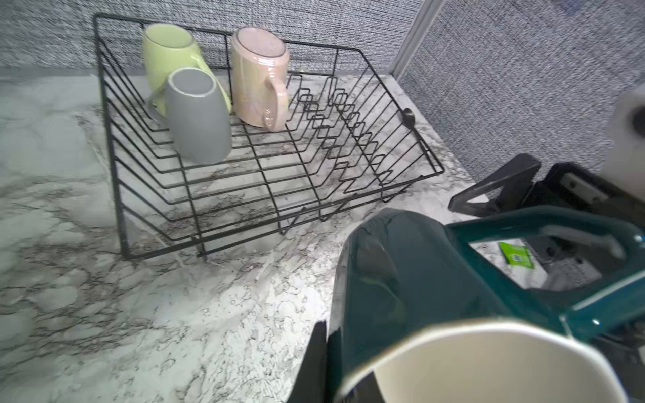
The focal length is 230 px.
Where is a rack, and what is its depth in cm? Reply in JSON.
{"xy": [350, 153], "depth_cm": 49.7}
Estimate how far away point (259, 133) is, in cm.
42.5
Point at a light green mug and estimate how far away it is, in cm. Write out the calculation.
Pixel: (171, 48)
Opposite edges: (146, 76), (200, 49)
Size in the image = √((200 − 146)² + (76 − 49)²) = 60 px
Real size ≈ 8.0 cm
Depth = focal length × real size / size in the image = 230 × 8.0 / 60 = 30.7 cm
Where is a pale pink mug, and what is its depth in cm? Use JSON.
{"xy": [260, 53], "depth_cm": 32.4}
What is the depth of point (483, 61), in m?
0.596
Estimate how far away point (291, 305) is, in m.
0.315
